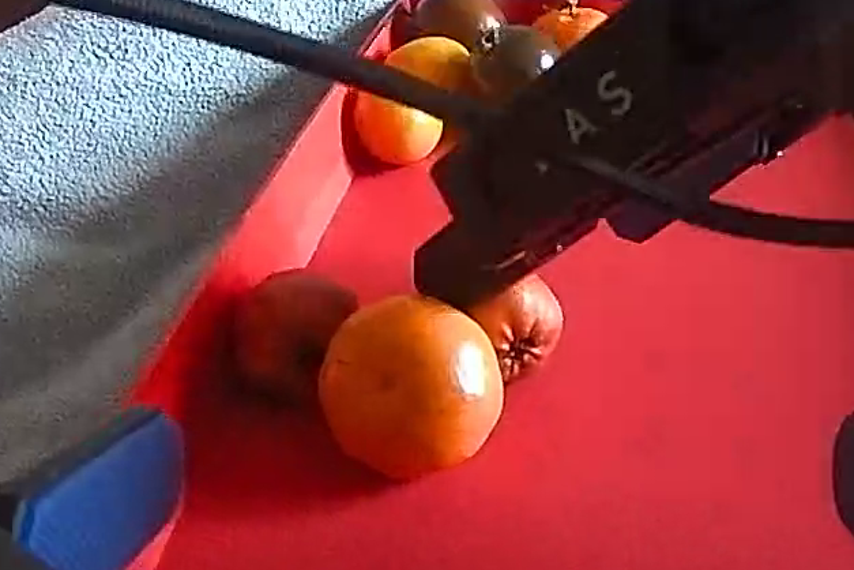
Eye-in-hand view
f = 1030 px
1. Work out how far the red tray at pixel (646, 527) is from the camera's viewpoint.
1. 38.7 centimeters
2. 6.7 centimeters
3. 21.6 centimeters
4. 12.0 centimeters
3.
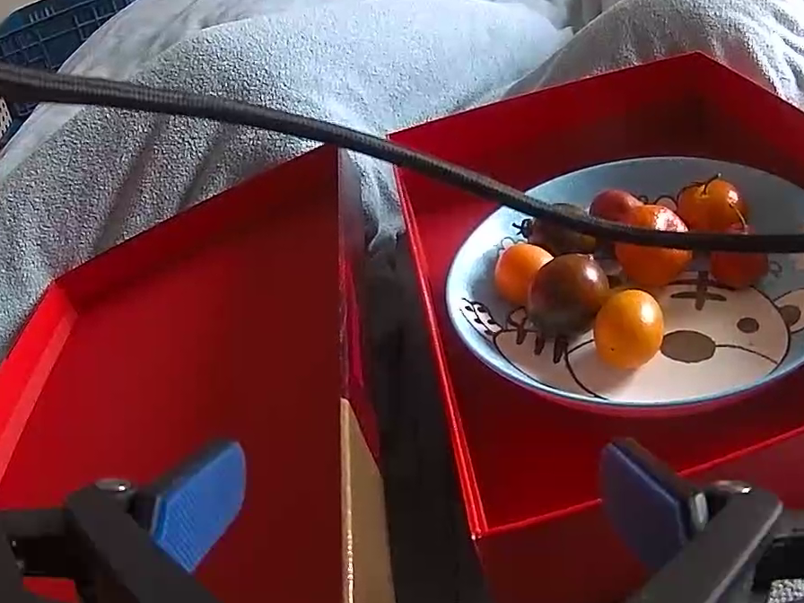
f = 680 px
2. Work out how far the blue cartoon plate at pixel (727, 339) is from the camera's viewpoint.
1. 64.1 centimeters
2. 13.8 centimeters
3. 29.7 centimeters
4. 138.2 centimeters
3.
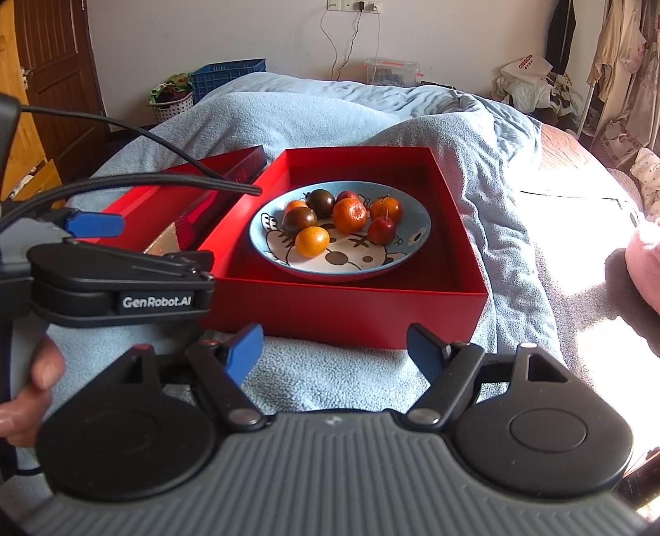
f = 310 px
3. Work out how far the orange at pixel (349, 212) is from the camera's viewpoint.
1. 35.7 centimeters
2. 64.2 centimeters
1.
